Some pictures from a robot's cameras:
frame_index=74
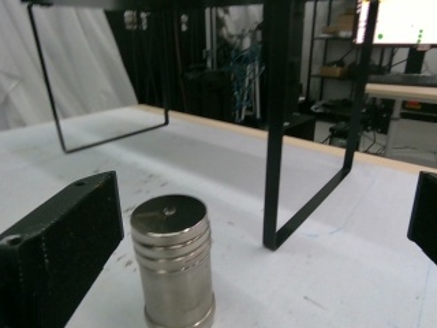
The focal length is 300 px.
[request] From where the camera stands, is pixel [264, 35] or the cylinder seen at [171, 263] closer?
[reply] the cylinder seen at [171, 263]
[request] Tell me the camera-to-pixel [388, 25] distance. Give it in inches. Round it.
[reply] 55 inches
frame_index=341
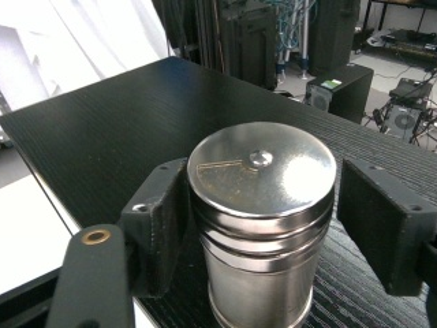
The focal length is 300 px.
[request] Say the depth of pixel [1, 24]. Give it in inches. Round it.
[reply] 55 inches
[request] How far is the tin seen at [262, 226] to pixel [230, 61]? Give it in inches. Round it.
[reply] 77 inches
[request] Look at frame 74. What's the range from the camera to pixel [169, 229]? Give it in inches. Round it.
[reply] 6 inches
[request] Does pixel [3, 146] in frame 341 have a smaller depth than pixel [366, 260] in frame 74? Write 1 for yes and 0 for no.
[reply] 0
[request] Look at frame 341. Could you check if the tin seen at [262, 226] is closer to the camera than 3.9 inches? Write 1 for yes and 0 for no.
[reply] 1
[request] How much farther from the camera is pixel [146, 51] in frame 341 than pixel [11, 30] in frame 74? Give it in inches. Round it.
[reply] 11 inches
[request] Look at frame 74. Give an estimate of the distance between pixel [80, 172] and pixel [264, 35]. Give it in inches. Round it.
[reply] 93 inches
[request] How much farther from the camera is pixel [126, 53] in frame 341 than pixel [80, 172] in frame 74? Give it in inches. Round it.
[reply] 56 inches
